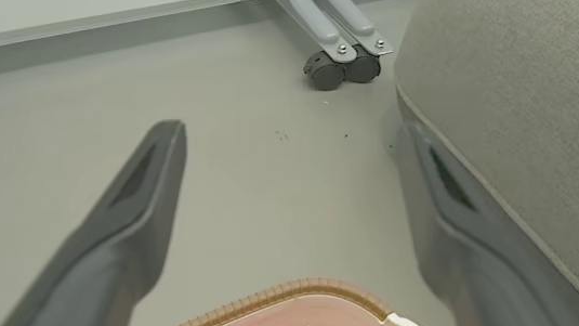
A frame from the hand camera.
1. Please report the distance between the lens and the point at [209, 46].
84.2 cm
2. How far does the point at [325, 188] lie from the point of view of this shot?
67.7 cm
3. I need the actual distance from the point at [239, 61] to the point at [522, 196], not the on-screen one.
47.1 cm
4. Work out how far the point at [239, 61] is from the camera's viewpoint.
82.5 cm
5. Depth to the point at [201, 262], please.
58.8 cm
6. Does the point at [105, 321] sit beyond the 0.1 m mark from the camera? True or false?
False
